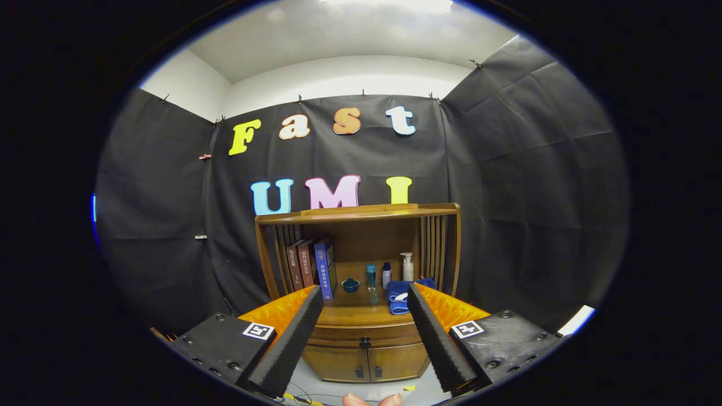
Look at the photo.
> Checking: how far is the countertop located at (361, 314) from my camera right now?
around 513 mm
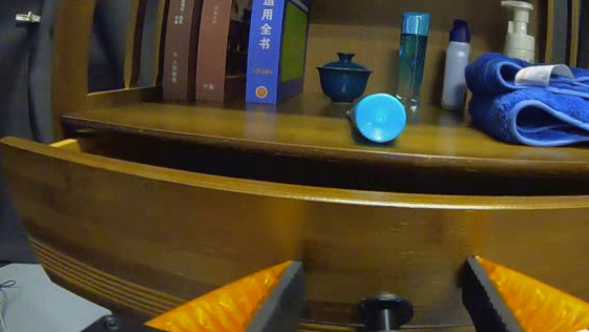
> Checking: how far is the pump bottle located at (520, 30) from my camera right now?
around 345 mm
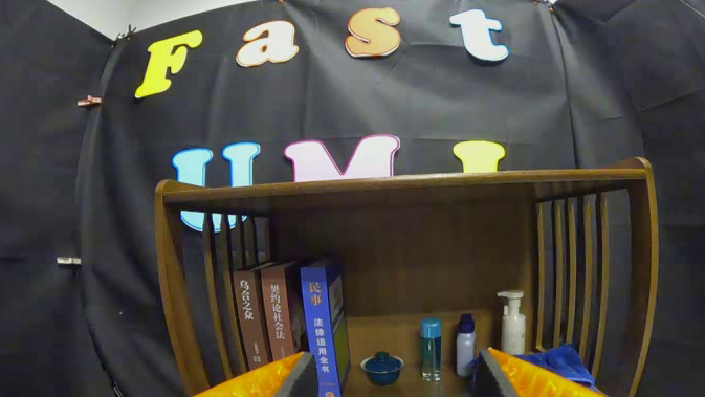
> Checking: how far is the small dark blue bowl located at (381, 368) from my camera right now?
around 505 mm
